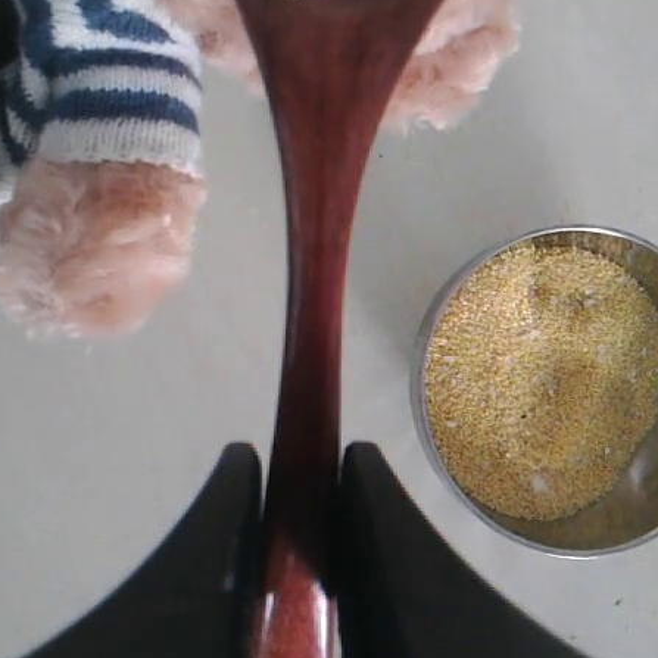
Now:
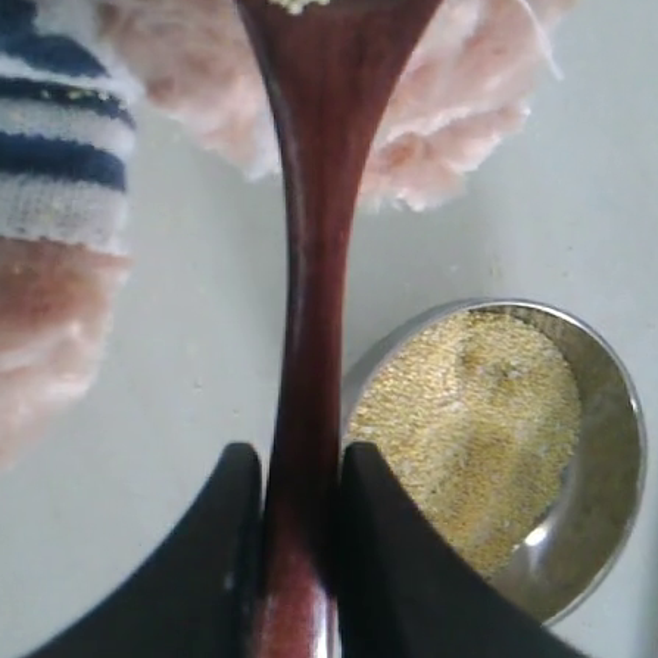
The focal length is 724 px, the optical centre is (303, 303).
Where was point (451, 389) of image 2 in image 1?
[527, 318]
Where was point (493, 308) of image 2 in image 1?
[559, 238]
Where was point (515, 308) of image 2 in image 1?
[581, 236]
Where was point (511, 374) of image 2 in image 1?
[587, 303]
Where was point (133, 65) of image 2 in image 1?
[184, 23]
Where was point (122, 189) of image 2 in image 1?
[194, 128]
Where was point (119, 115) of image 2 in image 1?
[185, 72]
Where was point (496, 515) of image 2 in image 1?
[594, 440]
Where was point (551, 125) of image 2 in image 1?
[601, 78]
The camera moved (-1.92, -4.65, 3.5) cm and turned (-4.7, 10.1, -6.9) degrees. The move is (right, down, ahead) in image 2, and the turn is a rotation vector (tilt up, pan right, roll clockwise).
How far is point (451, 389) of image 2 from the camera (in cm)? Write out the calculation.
Match in image 1: (527, 318)
Lens distortion: small
With the camera's turn undone = (527, 318) rotated by (4.7, -10.1, 6.9) degrees = (394, 277)
Disparity in y = 277 − 389 = -112 px
Pixels from centre = 277 − 303 = -26 px
Depth = (focal length × move down − pixels from centre × move ahead) / disparity = (724 × (-4.65) − (-26) × 3.5) / (-112) = (-3366.6 − (-91)) / (-112) = -3275.6 / (-112) = 29.2 cm
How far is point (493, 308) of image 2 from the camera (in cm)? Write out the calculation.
Match in image 1: (559, 238)
Lens distortion: small
With the camera's turn undone = (559, 238) rotated by (4.7, -10.1, 6.9) degrees = (433, 205)
Disparity in y = 205 − 308 = -103 px
Pixels from centre = 205 − 303 = -98 px
Depth = (focal length × move down − pixels from centre × move ahead) / disparity = (724 × (-4.65) − (-98) × 3.5) / (-103) = (-3366.6 − (-343)) / (-103) = -3023.6 / (-103) = 29.4 cm
